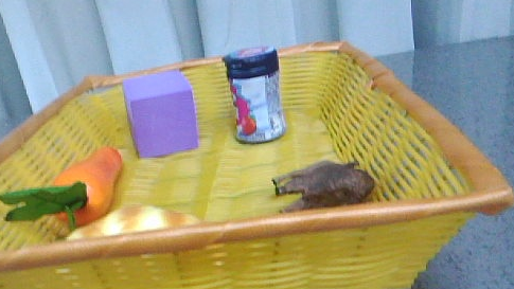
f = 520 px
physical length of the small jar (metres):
0.082
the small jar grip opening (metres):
0.041
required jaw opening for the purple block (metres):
0.060
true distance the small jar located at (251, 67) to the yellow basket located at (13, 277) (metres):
0.294
